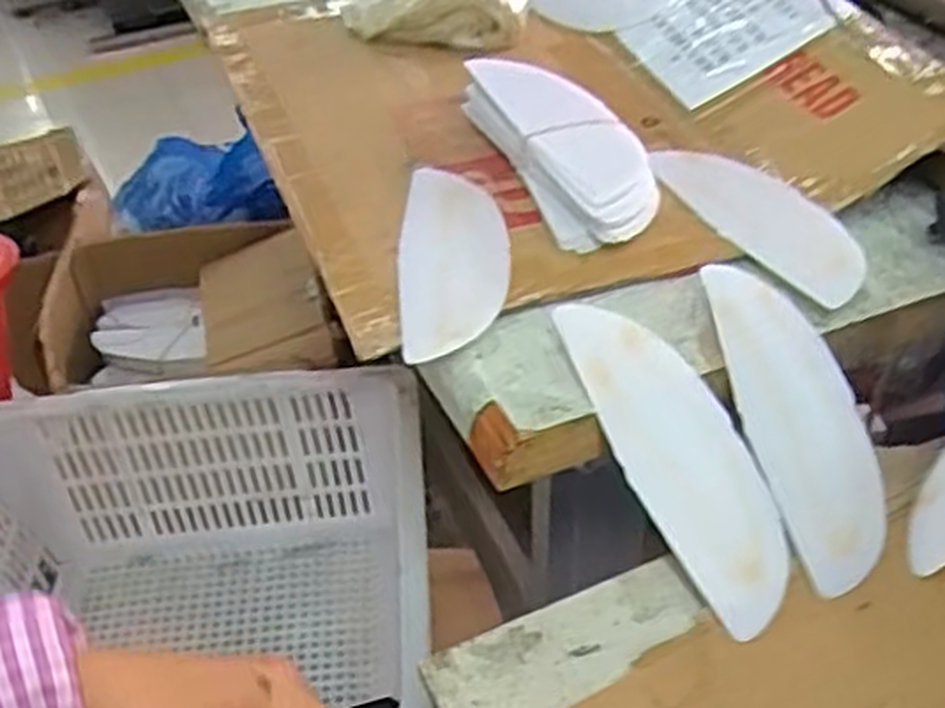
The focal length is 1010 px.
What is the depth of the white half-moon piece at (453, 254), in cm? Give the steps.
Edges: (428, 167), (428, 363)
Physical span: about 13.1 cm
Span in the image = 363 - 167 = 196 px
Distance = focal length * physical span / span in the image = 1010 * 13.1 / 196 = 67.5 cm
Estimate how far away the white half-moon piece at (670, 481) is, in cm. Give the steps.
Edges: (577, 302), (761, 634)
Physical span: about 21.7 cm
Span in the image = sqrt((761 - 577)^2 + (634 - 302)^2) = 380 px
Distance = focal length * physical span / span in the image = 1010 * 21.7 / 380 = 57.7 cm
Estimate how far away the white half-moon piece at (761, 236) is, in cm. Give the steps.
Edges: (654, 151), (856, 295)
Physical span: about 17.1 cm
Span in the image = sqrt((856 - 654)^2 + (295 - 151)^2) = 248 px
Distance = focal length * physical span / span in the image = 1010 * 17.1 / 248 = 69.6 cm
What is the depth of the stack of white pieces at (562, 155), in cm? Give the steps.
Edges: (487, 57), (620, 244)
Physical span: about 16.8 cm
Span in the image = sqrt((620 - 487)^2 + (244 - 57)^2) = 229 px
Distance = focal length * physical span / span in the image = 1010 * 16.8 / 229 = 74.1 cm
